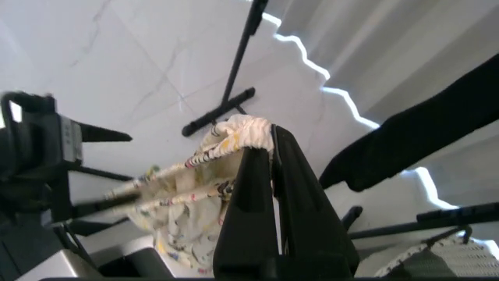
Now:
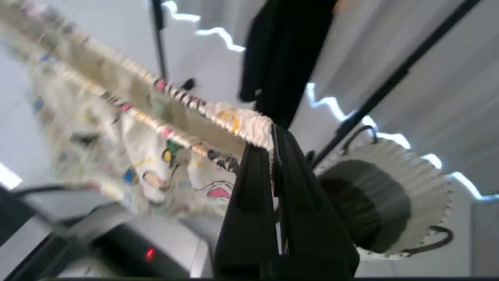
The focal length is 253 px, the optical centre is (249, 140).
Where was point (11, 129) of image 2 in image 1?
[60, 89]
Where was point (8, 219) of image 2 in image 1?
[33, 245]
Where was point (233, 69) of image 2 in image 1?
[301, 88]
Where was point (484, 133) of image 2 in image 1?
out of view
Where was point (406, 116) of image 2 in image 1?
[483, 203]
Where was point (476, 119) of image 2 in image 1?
out of view
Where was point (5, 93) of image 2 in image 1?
[65, 48]
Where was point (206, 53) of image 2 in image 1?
[276, 62]
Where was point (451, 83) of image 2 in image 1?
out of view
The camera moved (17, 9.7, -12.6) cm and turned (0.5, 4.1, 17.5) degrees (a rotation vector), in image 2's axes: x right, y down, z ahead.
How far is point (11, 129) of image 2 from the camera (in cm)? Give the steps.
Match in image 1: (60, 89)
Lens distortion: too large to triangulate
Depth by eye ≈ 102.0 cm
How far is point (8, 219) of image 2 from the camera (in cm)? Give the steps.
Match in image 1: (33, 245)
Lens distortion: too large to triangulate
Depth by eye ≈ 45.4 cm
